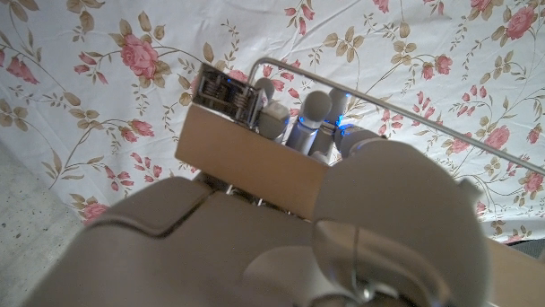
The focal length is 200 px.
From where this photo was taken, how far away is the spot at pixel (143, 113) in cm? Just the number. 38.4
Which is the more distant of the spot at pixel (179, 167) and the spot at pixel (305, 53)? spot at pixel (179, 167)
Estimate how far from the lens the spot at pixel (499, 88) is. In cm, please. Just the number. 40.4
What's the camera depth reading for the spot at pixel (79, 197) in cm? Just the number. 45.0
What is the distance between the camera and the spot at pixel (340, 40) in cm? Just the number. 35.3
